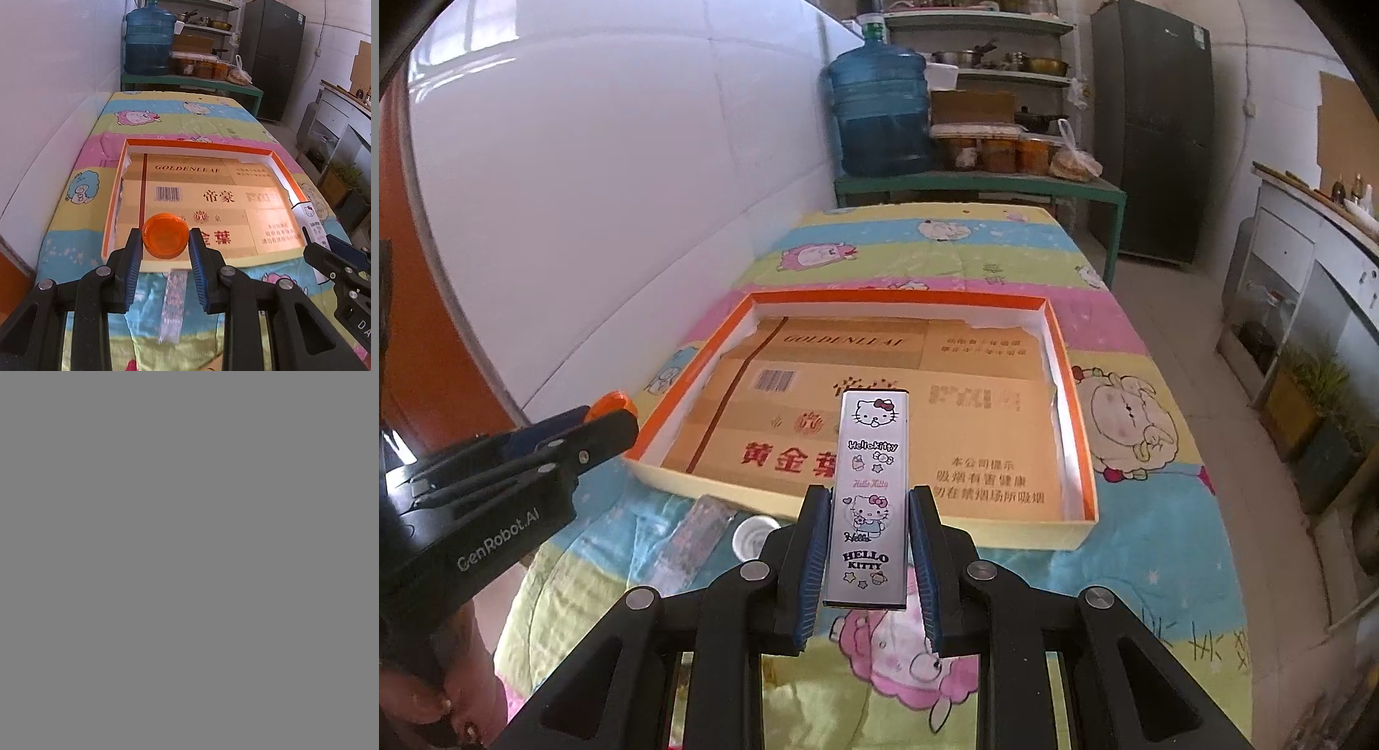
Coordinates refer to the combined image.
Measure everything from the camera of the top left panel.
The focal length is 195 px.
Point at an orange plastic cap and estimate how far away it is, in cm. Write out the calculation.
Location: (166, 240)
Endpoints: (165, 212), (165, 260)
Size in pixels = 260 - 212 = 48 px
Actual size ≈ 3.0 cm
Distance = focal length × actual size / size in pixels = 195 × 3.0 / 48 = 12.2 cm
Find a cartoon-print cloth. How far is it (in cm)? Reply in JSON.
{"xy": [169, 111], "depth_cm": 54.1}
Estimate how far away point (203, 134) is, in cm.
44.5
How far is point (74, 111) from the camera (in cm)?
32.6
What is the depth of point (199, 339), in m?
0.144
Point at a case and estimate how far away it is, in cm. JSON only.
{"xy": [310, 222], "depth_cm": 13.5}
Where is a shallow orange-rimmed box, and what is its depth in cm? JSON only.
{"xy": [200, 145], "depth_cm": 35.3}
